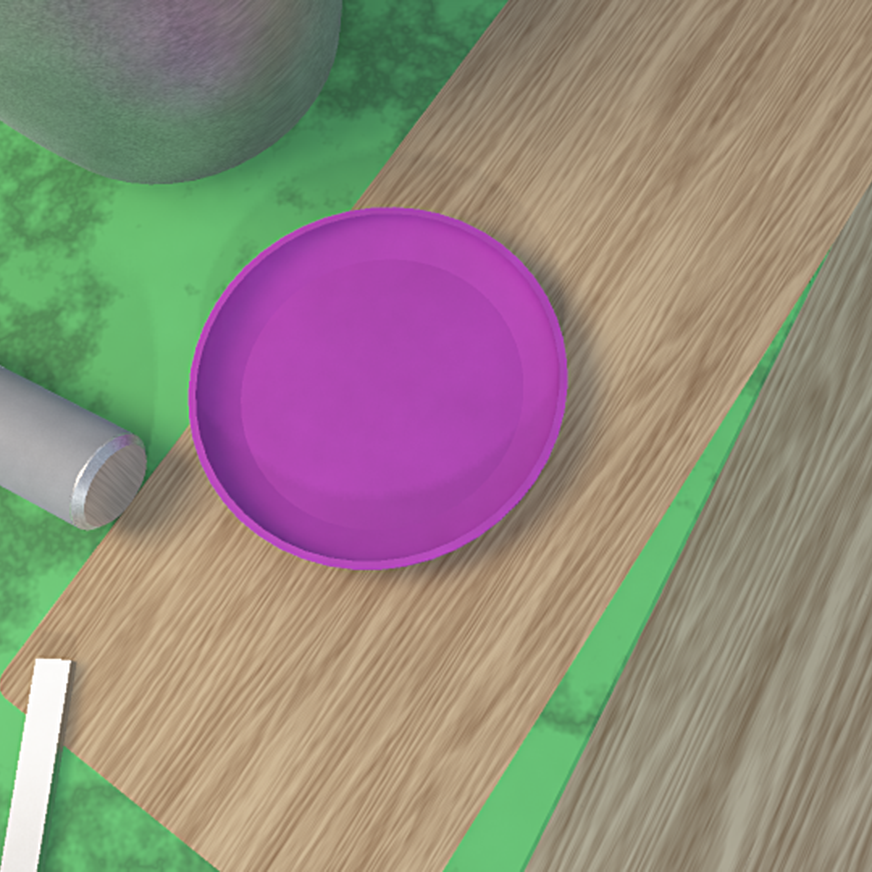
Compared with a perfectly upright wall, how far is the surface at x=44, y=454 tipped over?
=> 84 degrees.
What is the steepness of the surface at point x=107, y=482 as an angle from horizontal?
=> 90 degrees.
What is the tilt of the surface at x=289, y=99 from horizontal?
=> 76 degrees.
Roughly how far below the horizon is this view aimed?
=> 72 degrees.
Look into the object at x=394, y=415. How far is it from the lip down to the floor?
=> 0.7 inches.
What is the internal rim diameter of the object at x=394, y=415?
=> 7.4 inches.
